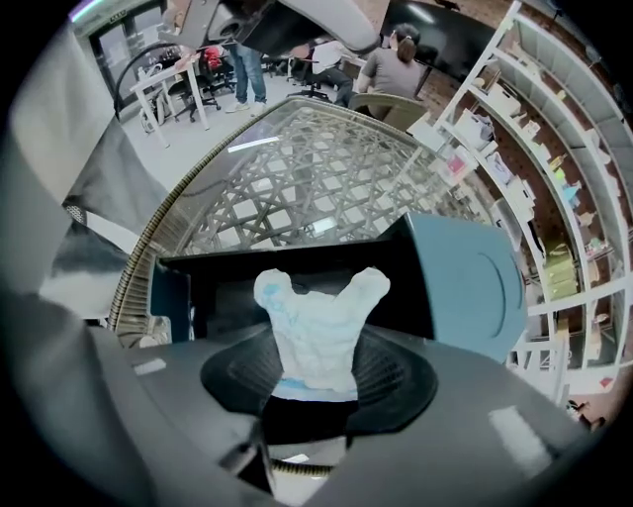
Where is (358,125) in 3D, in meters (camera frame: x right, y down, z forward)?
(0.089, -0.287, 0.279)

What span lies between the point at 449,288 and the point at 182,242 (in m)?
0.269

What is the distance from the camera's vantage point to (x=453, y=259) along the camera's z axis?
0.317 feet

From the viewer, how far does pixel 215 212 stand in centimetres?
16.1

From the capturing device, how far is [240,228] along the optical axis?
0.530 feet

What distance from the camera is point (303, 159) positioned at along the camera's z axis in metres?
0.212

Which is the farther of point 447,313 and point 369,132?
point 369,132

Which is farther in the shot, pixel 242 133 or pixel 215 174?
pixel 242 133

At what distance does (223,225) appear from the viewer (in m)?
0.158

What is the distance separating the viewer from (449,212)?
236 millimetres

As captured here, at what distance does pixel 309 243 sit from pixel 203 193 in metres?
0.159

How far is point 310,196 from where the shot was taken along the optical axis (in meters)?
0.191

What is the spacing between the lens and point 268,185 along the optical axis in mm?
186

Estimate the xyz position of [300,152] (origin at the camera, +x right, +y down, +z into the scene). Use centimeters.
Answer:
(-3.2, -16.1, 21.8)

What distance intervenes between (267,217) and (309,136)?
0.190m

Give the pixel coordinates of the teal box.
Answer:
(232, 287)

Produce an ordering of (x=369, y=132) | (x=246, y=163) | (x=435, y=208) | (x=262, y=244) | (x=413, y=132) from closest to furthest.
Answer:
1. (x=262, y=244)
2. (x=246, y=163)
3. (x=435, y=208)
4. (x=369, y=132)
5. (x=413, y=132)
